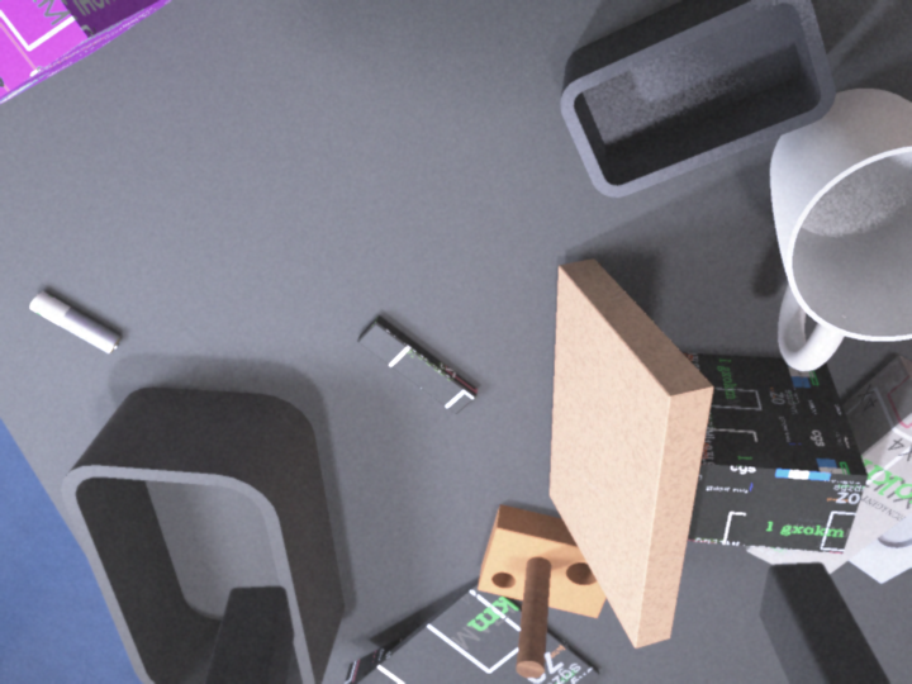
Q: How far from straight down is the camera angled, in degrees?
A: 35 degrees
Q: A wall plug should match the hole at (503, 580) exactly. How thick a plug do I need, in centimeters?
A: 1.4 cm
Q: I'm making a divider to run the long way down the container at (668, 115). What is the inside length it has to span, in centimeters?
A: 7.6 cm
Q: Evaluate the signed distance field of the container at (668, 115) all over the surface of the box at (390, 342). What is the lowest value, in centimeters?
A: 12.9 cm
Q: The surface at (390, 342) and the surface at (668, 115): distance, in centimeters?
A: 16.3 cm
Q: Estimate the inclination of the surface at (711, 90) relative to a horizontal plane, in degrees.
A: 0 degrees
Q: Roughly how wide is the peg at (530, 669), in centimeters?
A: 1.4 cm
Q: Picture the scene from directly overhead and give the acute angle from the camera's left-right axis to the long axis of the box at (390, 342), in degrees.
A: 39 degrees
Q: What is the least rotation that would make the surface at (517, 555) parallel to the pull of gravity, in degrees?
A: 90 degrees
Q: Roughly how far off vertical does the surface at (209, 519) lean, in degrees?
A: 90 degrees
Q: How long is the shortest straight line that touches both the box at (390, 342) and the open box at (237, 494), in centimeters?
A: 6.4 cm
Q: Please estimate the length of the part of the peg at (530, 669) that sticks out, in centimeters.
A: 6.5 cm
